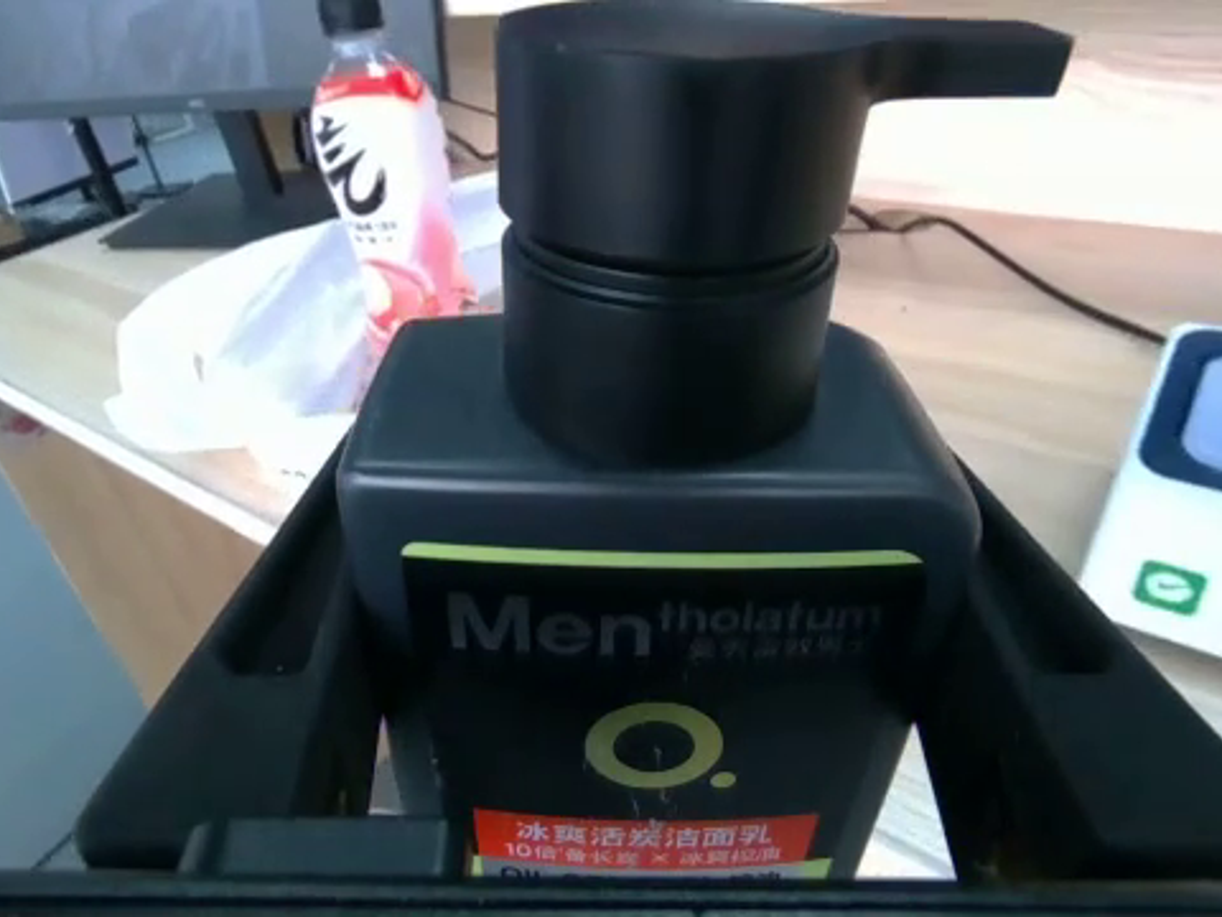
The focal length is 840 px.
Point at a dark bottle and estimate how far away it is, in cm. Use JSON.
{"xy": [663, 523], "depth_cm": 8.2}
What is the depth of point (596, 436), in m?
0.084
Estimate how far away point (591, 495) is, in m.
0.082
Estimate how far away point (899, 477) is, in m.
0.083
